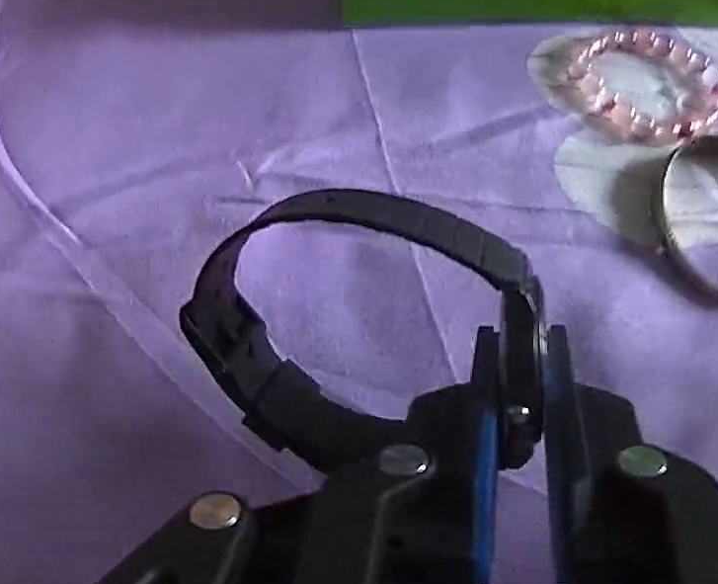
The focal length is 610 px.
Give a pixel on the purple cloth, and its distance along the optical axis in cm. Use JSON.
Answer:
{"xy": [123, 117], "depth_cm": 18.4}

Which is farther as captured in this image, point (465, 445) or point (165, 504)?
point (165, 504)

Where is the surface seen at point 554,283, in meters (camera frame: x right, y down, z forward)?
(0.053, -0.002, 0.158)

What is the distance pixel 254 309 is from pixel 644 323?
0.10 meters

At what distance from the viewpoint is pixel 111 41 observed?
0.648 ft

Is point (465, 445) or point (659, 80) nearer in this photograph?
point (465, 445)

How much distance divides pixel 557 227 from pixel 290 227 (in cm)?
7.5

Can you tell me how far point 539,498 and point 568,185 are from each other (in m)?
0.09

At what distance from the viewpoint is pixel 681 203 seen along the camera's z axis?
0.17m

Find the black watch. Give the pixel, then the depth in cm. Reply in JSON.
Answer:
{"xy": [360, 314], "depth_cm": 15.7}

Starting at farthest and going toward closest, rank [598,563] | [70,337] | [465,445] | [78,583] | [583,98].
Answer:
[583,98], [70,337], [78,583], [465,445], [598,563]

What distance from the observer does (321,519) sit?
0.242 feet

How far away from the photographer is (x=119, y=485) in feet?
0.46

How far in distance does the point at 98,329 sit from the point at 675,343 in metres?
0.16

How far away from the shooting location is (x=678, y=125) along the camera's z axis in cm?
17.4

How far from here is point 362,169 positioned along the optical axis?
0.571 ft

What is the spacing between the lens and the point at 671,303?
154 mm

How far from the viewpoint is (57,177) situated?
17.5 cm

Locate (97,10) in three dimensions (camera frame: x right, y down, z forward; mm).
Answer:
(-109, -101, 205)
